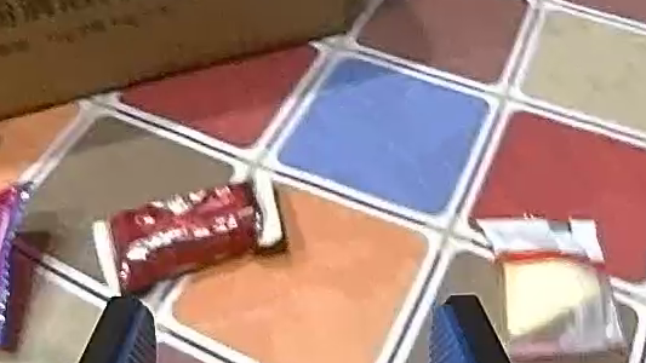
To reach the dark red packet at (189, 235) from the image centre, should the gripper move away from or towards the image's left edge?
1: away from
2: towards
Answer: 2
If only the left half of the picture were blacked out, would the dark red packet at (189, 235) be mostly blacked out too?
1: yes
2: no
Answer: 1
